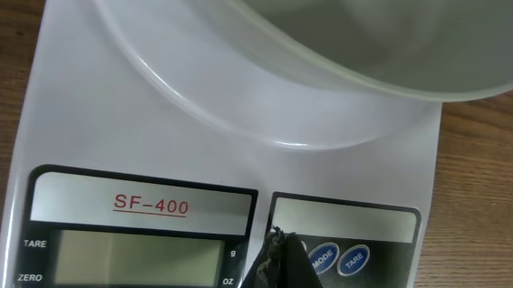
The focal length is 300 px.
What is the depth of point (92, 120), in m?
0.090
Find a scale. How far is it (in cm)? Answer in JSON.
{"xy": [184, 151], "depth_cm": 9.8}
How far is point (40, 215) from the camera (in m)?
0.087
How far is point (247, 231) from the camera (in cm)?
10.7
